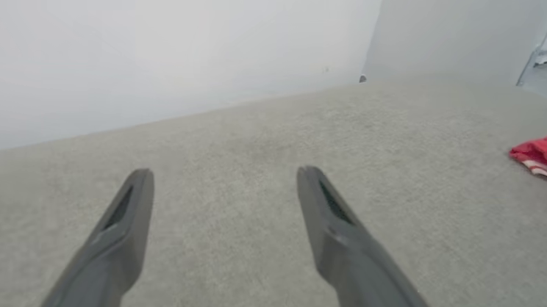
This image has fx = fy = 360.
> Is the distance from the camera to the surface at <96, 172> smaller than the distance from the camera to the white wall at pixel <54, 2>? Answer in JSON.
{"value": true}
> How far off is the surface at <68, 124> from whoever took this picture, in inches? Answer in JSON.
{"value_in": 18.2}
> Give the 3D distance separating the white wall at pixel <54, 2> and the surface at <219, 30>. (Unit: inches) Answer in JSON.
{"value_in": 8.9}
> By what amount is the surface at <344, 25> deeper than the surface at <276, 190>, in inches? Answer in JSON.
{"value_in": 15.9}
